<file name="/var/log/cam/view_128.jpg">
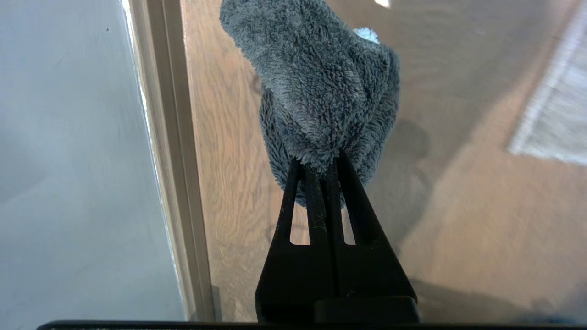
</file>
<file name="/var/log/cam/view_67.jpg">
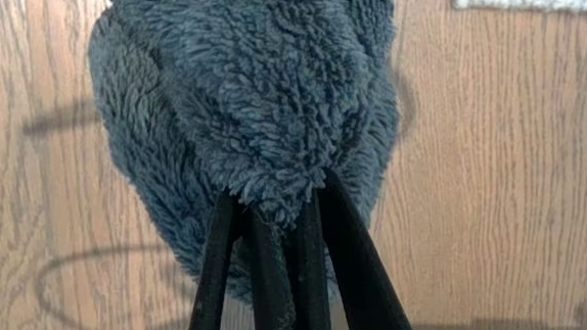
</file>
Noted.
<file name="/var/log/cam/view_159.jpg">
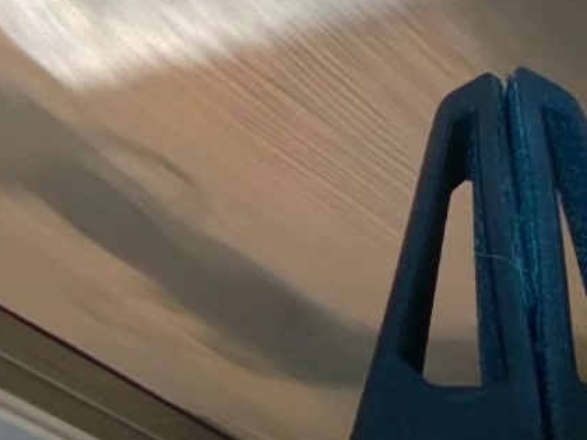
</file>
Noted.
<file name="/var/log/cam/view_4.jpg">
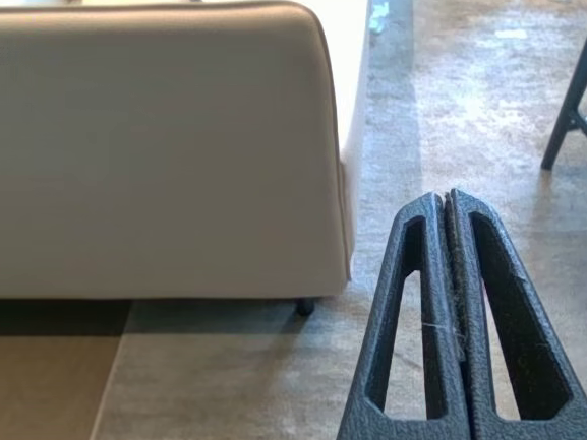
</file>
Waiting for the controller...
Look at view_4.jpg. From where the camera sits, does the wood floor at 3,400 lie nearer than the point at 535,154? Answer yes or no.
Yes
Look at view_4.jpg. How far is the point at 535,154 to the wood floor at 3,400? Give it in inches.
About 46.4 inches
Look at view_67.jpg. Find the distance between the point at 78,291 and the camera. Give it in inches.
About 20.1 inches
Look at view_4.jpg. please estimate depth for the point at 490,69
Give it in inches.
About 66.1 inches
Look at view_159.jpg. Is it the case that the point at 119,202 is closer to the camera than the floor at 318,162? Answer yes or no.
No
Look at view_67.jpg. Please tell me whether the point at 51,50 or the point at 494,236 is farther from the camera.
The point at 494,236
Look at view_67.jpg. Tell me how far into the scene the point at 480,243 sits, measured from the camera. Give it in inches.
About 20.8 inches
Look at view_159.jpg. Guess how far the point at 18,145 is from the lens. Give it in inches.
About 19.9 inches
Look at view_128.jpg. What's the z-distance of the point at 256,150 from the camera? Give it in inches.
About 16.7 inches
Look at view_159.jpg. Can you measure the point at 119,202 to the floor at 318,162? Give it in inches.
About 6.5 inches
